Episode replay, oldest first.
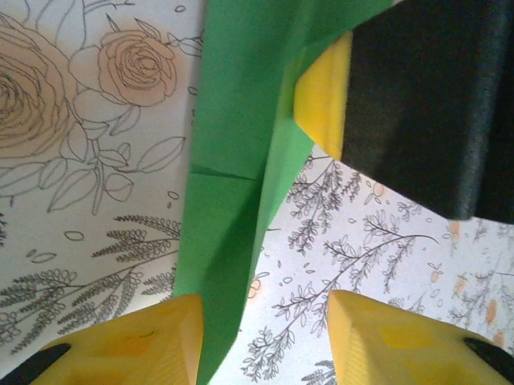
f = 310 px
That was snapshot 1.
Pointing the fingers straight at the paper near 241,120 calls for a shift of 0.9 cm to the left and 4.3 cm up.
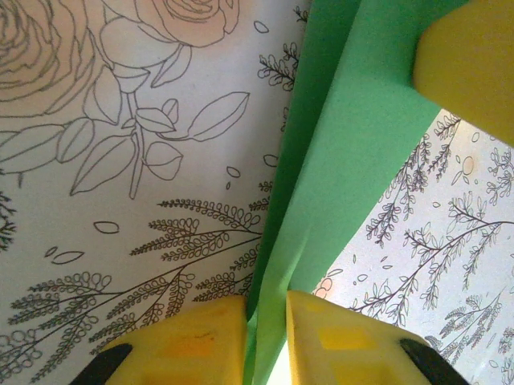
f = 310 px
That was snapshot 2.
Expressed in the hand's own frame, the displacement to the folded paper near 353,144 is 2.5 cm to the right, 4.5 cm up and 1.9 cm forward.
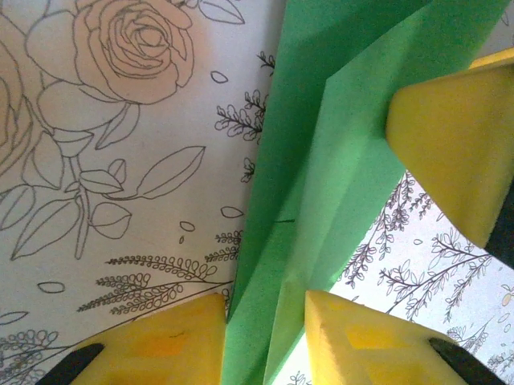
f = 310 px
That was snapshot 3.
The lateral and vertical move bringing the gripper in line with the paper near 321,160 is 1.7 cm to the right and 3.9 cm up.
